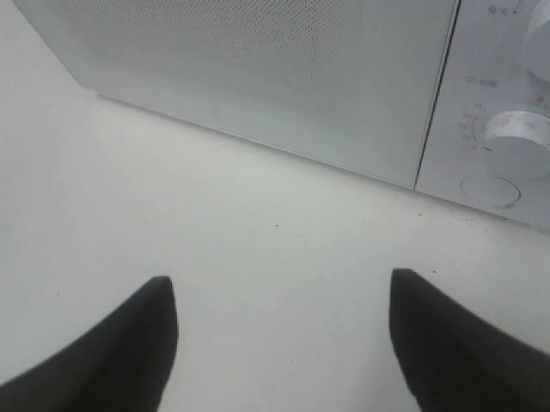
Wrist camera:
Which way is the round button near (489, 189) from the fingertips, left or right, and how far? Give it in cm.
14.0 centimetres to the right.
